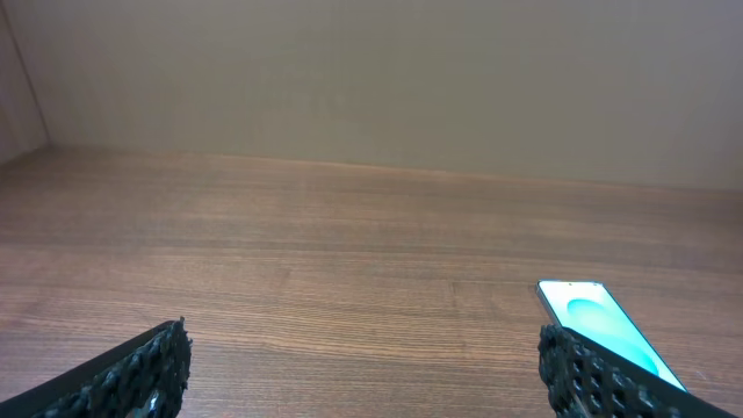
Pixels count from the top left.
how far ahead along the gripper direction is the phone seen at (x=582, y=305)
In inches, please. 8.2 in
Relative to my gripper, is the phone seen at (x=582, y=305) on the left or the right? right
